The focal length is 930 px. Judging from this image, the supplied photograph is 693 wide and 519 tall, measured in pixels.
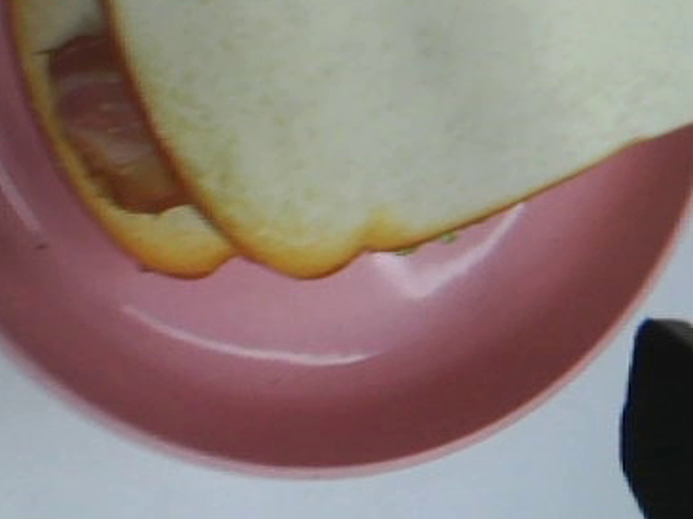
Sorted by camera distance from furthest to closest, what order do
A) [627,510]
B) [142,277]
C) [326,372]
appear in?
[627,510] > [326,372] > [142,277]

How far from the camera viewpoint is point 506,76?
0.193m

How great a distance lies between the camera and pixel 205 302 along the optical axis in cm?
23.6

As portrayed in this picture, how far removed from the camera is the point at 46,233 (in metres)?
0.215

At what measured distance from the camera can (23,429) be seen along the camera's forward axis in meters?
0.232

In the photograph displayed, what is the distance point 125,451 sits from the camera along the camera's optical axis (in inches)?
9.57

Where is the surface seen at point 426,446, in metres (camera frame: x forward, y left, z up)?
(0.246, -0.020, -0.046)

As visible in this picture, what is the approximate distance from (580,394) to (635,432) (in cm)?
16.7

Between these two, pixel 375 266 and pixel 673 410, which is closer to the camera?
pixel 673 410

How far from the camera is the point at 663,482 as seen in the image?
0.121 metres

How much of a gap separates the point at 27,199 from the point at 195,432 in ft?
0.221

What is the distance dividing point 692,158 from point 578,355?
0.059 metres

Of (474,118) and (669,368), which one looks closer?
(669,368)

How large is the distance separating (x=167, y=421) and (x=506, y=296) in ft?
0.330

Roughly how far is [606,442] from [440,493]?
0.179ft

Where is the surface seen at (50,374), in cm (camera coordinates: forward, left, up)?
(20.4, 6.5, -2.5)

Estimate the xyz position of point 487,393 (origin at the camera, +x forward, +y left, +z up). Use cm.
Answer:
(25.5, -3.6, -3.4)

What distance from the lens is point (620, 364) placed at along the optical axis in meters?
0.294

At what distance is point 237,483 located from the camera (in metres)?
0.256

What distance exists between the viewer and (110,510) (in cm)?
24.5

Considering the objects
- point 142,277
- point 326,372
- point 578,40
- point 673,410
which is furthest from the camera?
point 326,372

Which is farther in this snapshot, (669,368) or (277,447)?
(277,447)

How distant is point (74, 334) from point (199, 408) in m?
0.036
